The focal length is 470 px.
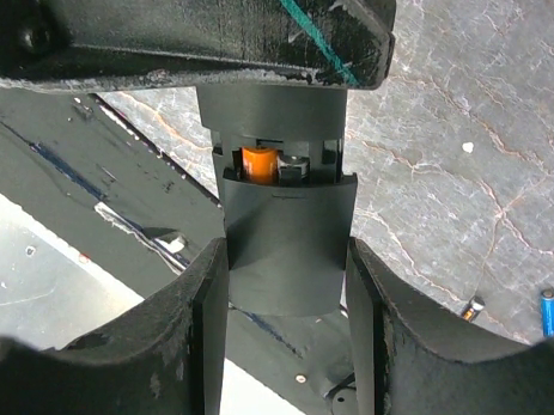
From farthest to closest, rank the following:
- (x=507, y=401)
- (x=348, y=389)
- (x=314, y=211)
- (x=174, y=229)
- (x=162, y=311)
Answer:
1. (x=348, y=389)
2. (x=174, y=229)
3. (x=314, y=211)
4. (x=162, y=311)
5. (x=507, y=401)

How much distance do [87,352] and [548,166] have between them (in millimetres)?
303

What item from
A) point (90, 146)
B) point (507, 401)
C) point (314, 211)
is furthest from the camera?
point (90, 146)

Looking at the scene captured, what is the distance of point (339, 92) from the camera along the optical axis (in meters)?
0.113

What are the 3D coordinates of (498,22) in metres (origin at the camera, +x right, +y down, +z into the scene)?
(0.123, -0.103, 0.250)

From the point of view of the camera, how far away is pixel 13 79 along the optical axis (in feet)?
0.311

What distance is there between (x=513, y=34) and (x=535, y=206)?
0.384 ft

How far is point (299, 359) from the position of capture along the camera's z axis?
0.404 m

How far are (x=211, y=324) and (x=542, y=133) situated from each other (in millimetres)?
262

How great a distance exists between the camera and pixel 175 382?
0.230 feet

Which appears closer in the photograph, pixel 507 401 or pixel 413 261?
pixel 507 401

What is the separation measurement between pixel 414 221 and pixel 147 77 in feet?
0.855

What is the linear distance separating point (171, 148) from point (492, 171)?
21.3 centimetres

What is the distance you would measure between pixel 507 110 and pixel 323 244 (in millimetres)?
197

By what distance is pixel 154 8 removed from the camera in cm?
9.5

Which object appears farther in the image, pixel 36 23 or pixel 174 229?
pixel 174 229

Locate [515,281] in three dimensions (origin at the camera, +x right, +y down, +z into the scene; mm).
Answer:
(175, 55, 338)

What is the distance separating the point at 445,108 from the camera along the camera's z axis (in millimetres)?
279

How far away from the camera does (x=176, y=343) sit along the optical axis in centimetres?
7.5

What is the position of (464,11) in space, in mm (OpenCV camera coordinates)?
(104, -109, 250)

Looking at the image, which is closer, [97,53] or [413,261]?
[97,53]

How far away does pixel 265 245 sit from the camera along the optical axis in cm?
13.9

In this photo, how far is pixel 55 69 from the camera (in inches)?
3.84
